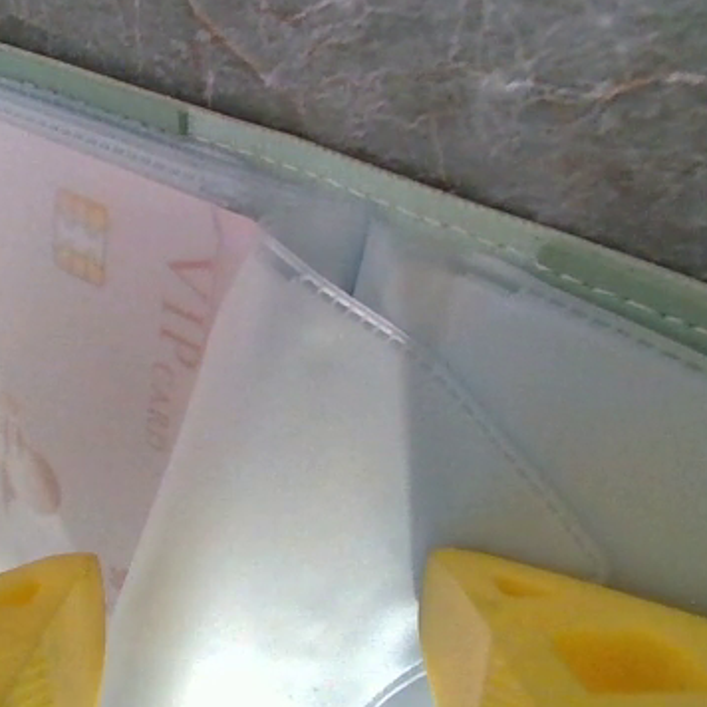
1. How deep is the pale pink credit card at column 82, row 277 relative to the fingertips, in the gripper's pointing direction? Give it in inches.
1 inch
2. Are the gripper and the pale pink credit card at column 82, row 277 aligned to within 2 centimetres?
No
